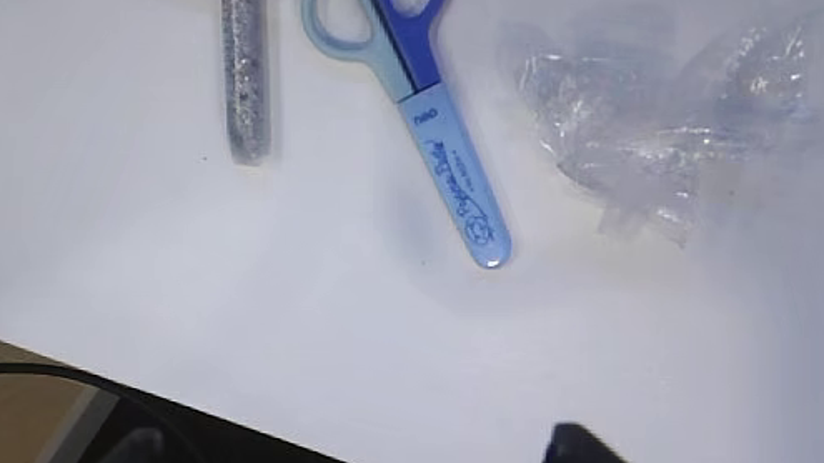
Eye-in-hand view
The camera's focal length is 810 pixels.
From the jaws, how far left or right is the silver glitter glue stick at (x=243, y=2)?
3.3 cm left.
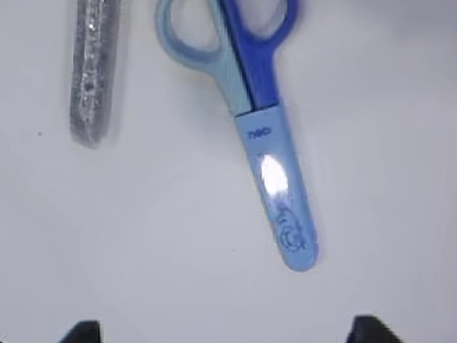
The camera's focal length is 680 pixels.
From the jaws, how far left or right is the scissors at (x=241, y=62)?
1.1 cm right.
